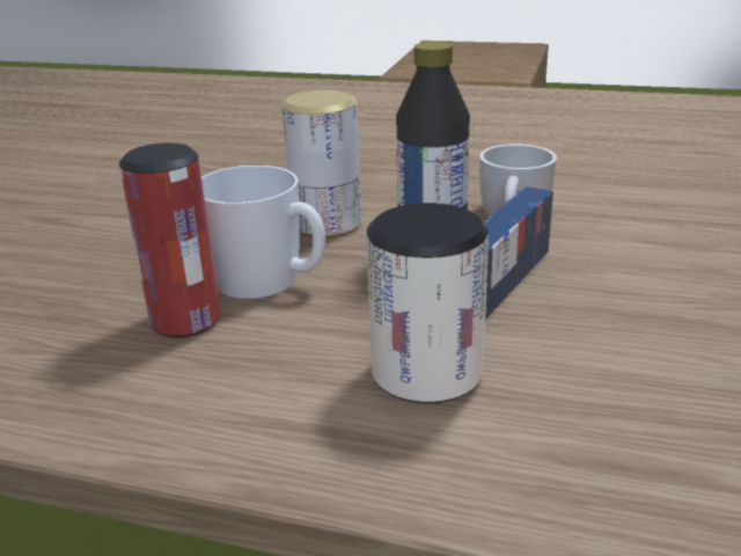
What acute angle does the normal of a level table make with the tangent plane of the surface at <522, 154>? 1°.
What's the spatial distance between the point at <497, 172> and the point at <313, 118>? 6.9 inches.
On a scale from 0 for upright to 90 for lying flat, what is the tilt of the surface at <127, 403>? 90°.
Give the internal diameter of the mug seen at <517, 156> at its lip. 2.5 inches.
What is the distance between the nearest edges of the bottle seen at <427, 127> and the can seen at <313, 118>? 2.2 inches.
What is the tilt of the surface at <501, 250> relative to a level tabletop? 90°.
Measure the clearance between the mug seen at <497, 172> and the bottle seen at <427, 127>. 1.4 inches.
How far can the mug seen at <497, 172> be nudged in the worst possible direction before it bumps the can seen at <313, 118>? 4.5 inches.
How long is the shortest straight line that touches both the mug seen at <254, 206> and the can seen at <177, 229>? 0.6 inches.
